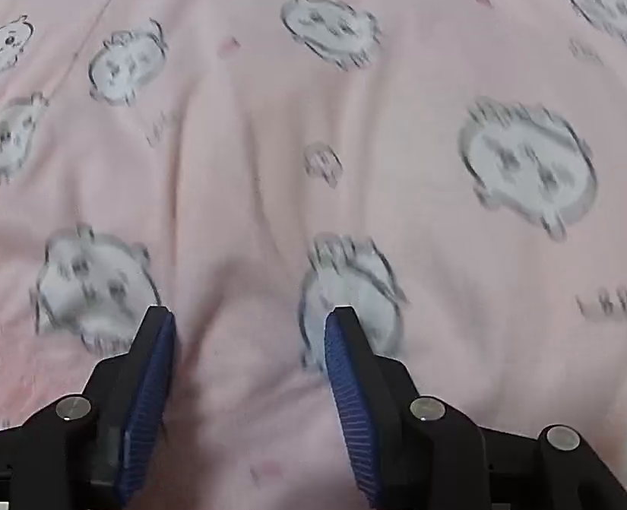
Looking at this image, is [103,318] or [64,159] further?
[64,159]

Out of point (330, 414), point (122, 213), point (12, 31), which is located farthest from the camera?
point (12, 31)

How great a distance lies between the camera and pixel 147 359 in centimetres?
9.1

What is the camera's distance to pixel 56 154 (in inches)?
5.31

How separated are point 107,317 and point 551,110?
0.14 m

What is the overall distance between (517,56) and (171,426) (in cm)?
15.5

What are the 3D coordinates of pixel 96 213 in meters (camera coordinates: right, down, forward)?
(-0.062, -0.011, 0.123)

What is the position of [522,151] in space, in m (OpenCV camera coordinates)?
(0.060, -0.027, 0.121)

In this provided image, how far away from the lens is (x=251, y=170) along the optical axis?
0.13 m

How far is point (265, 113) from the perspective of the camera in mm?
134

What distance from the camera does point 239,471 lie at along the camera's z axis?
97 millimetres

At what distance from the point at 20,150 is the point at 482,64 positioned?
16.3cm

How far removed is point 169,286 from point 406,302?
0.06m

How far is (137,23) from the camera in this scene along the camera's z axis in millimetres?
166

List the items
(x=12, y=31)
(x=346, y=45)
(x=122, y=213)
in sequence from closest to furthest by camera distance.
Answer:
(x=122, y=213) < (x=346, y=45) < (x=12, y=31)

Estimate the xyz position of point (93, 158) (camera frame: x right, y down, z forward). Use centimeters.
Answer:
(-6.9, -2.9, 13.2)

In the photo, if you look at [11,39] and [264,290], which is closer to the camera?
[264,290]

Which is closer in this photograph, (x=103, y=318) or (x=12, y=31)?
(x=103, y=318)

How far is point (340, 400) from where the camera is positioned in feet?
0.32

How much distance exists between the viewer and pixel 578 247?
108 mm

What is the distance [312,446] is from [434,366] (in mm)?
32

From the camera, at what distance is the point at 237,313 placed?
0.11m

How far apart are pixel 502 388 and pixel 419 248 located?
4.0cm
